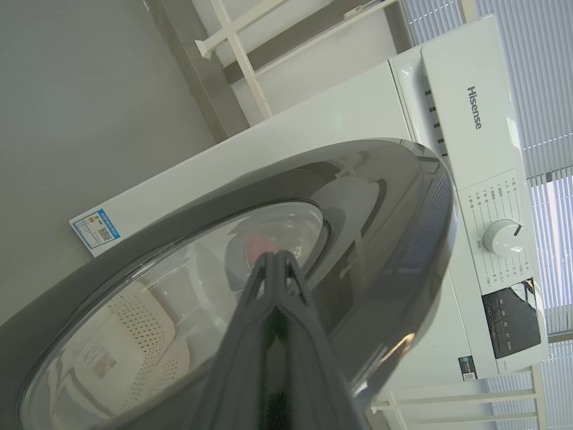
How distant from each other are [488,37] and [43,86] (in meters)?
0.86

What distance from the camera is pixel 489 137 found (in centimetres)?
34.6

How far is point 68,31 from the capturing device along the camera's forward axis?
2.382 feet

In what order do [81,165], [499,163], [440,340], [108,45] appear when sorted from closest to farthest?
[499,163], [440,340], [81,165], [108,45]

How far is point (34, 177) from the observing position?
1.862 ft

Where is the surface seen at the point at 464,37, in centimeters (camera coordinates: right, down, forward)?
(19.6, -19.6, 30.6)

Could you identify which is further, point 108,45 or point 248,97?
point 248,97

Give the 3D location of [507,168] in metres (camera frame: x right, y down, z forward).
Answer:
(0.280, -0.059, 0.360)

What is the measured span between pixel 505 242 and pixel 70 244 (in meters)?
0.78

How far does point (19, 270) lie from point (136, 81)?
26.26 inches

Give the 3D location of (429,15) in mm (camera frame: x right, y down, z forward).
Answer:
(445, -621, 864)

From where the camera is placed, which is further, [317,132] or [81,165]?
[81,165]

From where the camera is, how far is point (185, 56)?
3.348ft

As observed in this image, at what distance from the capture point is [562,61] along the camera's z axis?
0.83 metres

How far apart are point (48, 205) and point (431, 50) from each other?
72.4cm

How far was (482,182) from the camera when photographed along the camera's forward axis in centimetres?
37.2

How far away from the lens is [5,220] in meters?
0.50

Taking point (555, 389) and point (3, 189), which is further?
point (555, 389)

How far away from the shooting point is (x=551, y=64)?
0.84 meters

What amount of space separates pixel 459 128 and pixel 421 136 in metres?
0.04

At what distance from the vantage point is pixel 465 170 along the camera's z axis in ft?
1.20

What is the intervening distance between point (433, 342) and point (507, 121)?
0.36 meters

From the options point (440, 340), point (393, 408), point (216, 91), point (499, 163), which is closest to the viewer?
point (499, 163)
